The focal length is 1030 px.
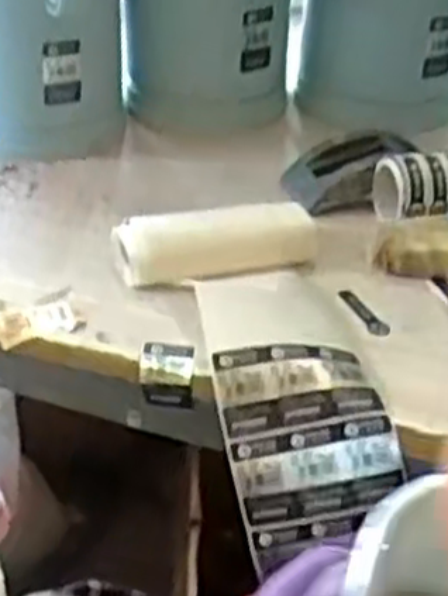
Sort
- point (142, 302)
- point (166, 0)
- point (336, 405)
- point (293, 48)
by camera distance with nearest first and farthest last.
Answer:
point (336, 405), point (142, 302), point (166, 0), point (293, 48)

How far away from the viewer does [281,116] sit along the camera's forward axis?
3.010 feet

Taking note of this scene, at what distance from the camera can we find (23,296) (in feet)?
2.302

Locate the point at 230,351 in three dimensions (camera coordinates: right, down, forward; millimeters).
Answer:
(4, 33, 635)

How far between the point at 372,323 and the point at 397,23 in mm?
505

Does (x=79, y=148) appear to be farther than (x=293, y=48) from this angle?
No

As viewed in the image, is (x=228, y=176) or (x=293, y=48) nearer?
(x=228, y=176)

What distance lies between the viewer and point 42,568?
129.4 centimetres

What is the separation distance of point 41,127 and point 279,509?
431 millimetres

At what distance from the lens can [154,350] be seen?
2.171 feet

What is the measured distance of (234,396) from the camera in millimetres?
626

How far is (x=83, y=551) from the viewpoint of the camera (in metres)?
1.302

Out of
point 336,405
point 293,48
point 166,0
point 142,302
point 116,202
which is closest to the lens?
point 336,405

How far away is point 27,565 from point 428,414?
79.4cm

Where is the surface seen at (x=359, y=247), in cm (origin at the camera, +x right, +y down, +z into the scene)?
(9.9, -3.7, 76.3)

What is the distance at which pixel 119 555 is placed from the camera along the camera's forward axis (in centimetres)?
131.2

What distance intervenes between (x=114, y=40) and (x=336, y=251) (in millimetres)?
283

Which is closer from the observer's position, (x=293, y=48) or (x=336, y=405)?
(x=336, y=405)

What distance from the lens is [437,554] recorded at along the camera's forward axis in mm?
216

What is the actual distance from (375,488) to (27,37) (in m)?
0.452

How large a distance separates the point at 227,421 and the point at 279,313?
9.0 centimetres

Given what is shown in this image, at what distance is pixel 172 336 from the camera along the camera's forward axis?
669 millimetres

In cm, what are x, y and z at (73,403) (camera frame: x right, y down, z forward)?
(-9.8, 6.9, 67.6)
